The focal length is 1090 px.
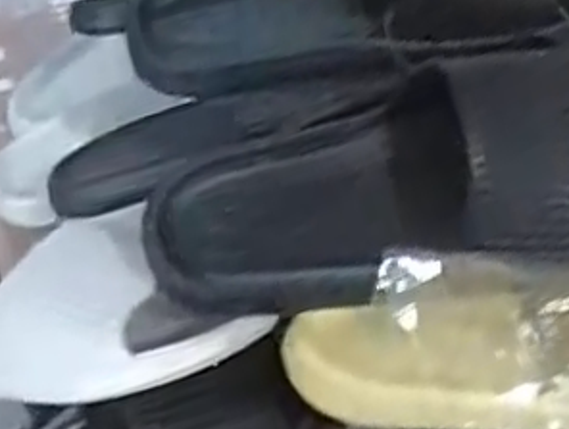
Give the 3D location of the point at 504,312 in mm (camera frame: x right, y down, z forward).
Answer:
(102, 45, 503)

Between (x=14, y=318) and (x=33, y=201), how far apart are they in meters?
0.150

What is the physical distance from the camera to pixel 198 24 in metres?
0.626

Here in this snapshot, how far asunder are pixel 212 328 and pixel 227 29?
182mm

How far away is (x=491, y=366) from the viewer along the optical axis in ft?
1.661

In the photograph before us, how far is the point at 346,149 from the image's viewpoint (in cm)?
54.5

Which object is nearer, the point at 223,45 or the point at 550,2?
the point at 550,2

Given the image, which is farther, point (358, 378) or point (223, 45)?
point (223, 45)

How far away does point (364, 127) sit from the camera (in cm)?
54.5

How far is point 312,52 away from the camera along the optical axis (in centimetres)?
60.0

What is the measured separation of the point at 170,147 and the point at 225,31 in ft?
0.247

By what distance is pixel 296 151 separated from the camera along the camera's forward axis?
552 millimetres

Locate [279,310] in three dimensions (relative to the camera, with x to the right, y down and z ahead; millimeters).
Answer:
(-2, 47, 543)

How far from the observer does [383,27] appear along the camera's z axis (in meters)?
0.582

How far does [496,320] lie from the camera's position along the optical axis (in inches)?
19.87

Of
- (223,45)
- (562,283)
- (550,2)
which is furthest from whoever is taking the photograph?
(223,45)

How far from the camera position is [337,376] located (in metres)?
0.513

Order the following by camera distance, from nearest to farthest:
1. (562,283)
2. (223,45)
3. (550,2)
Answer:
(562,283) < (550,2) < (223,45)

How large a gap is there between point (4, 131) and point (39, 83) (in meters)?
0.044

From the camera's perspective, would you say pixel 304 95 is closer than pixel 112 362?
No

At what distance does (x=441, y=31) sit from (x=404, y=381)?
7.42 inches

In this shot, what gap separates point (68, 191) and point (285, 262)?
0.174 m

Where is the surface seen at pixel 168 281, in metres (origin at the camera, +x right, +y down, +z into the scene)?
(-0.056, 0.032, 0.538)
